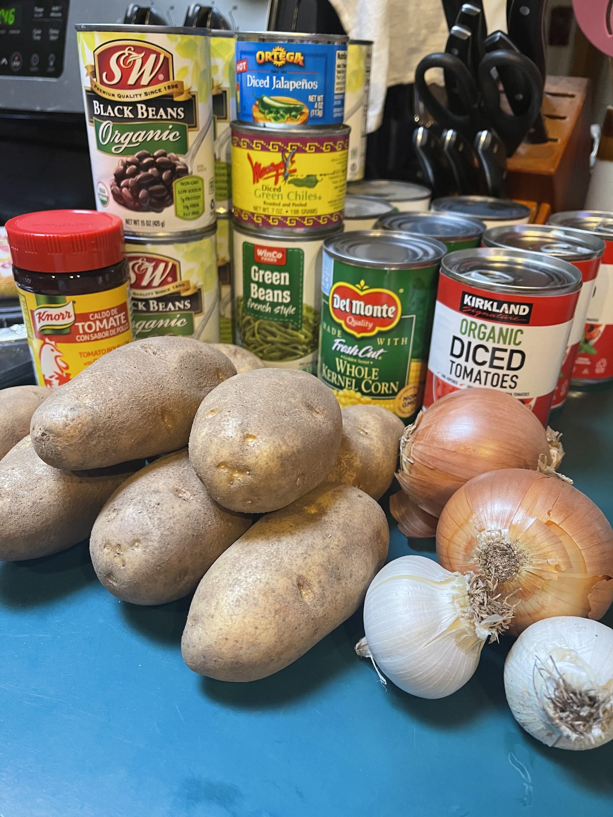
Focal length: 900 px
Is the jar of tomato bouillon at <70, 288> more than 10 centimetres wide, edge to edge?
no
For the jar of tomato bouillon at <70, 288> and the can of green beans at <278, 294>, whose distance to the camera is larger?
can of green beans
